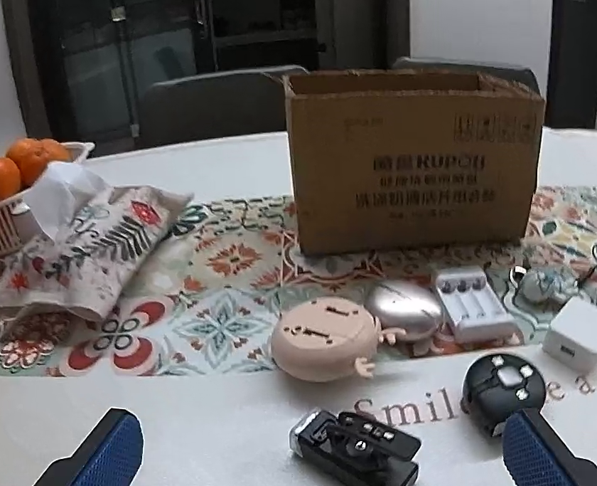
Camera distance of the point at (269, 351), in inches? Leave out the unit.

12.1

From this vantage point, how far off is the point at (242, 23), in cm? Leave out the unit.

167.2

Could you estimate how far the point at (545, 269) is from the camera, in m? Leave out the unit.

0.364

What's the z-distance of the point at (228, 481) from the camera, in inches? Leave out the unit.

8.6

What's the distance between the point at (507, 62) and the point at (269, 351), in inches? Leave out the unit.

63.8

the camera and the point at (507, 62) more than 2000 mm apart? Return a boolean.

false

